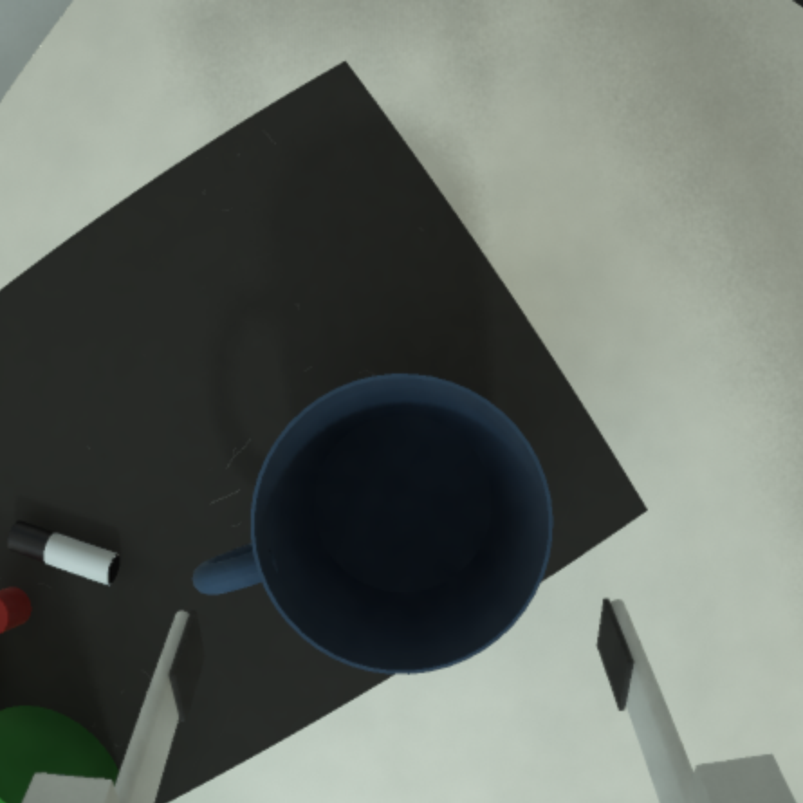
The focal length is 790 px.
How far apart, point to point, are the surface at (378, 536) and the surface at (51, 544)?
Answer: 14.0 centimeters
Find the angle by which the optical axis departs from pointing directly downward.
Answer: 4°
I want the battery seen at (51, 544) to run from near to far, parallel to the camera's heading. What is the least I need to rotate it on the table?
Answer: 71°
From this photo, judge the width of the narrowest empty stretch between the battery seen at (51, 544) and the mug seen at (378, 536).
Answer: 6.1 centimeters
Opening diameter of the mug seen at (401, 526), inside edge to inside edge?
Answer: 8.2 centimeters
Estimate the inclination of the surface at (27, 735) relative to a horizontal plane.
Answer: 90°
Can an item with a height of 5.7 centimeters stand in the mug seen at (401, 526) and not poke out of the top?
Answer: yes
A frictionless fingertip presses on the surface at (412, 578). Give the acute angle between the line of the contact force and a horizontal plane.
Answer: 90°
